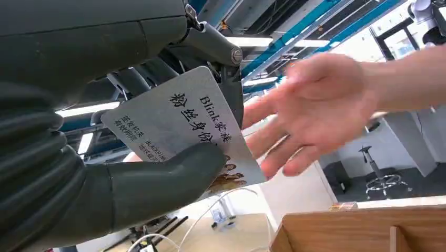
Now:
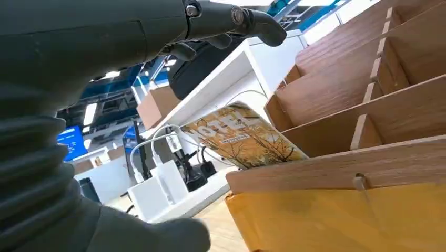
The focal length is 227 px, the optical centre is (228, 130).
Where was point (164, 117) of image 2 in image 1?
hidden
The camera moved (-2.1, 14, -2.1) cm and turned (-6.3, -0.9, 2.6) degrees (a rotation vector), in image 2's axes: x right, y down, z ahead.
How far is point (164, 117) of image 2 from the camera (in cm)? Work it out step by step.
In image 1: hidden, so can't triangulate
Estimated depth ≈ 79.8 cm
